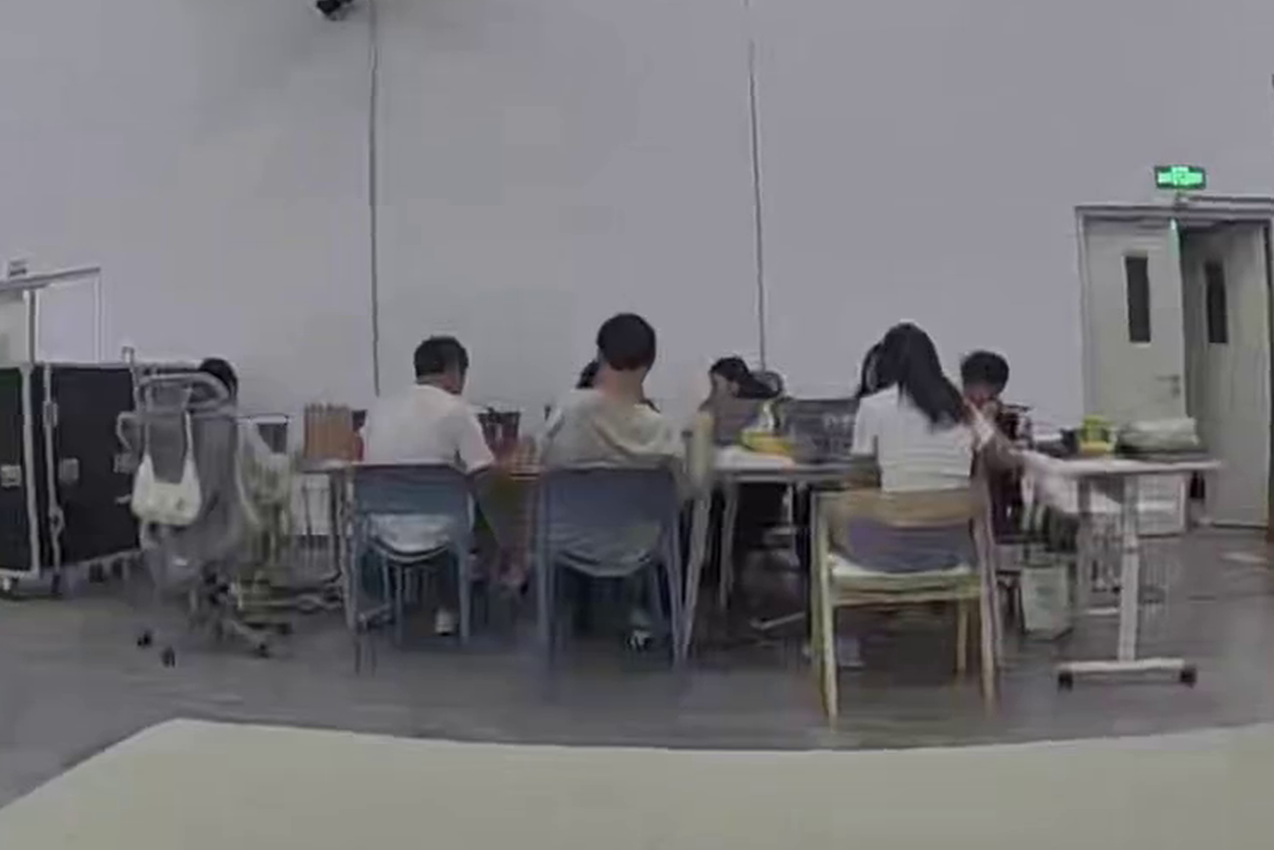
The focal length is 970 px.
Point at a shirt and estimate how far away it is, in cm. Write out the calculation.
Location: (913, 456)
Edge pixels: (853, 425), (974, 470)
Size in the image = √((974 - 853)² + (470 - 425)²) = 129 px
True size ≈ 40.4 cm
Distance from the camera = focal length · true size / size in the image = 970 · 40.4 / 129 = 303.8 cm
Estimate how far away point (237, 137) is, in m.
6.36
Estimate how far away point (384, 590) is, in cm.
428.9
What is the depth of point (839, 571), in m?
3.04
